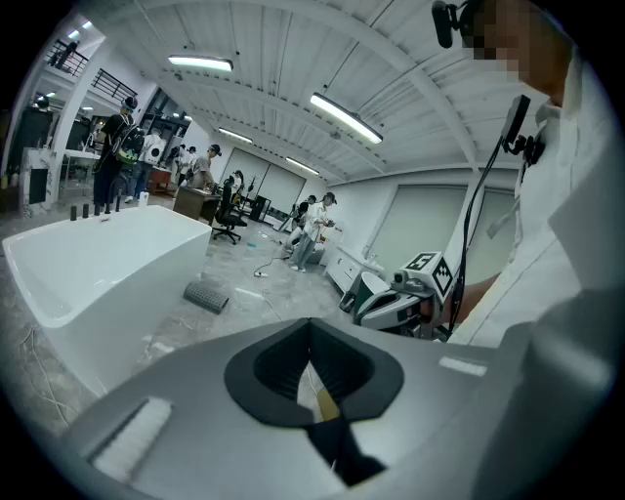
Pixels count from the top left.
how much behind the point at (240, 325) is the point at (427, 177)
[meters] 1.04
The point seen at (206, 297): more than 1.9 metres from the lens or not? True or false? false
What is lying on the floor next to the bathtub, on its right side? A dark grey, rolled-up-looking object is on the floor next to the bathtub.
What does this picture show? A fisheye view from a gripper shows a bright, high-ceilinged room with a white bathtub on the left, several people working in the background, and a person in a white top close by on the right.
